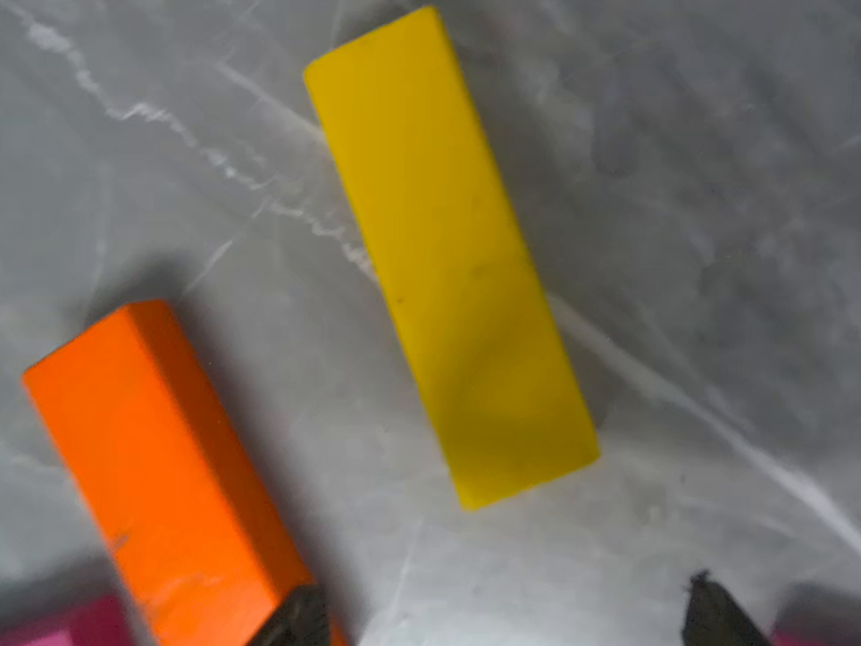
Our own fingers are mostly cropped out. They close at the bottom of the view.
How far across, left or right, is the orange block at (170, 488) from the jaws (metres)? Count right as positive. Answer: -0.068
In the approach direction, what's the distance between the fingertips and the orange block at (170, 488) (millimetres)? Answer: 34
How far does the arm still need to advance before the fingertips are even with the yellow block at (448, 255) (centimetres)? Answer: 4.8
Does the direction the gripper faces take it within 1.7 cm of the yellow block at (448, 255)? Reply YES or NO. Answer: NO
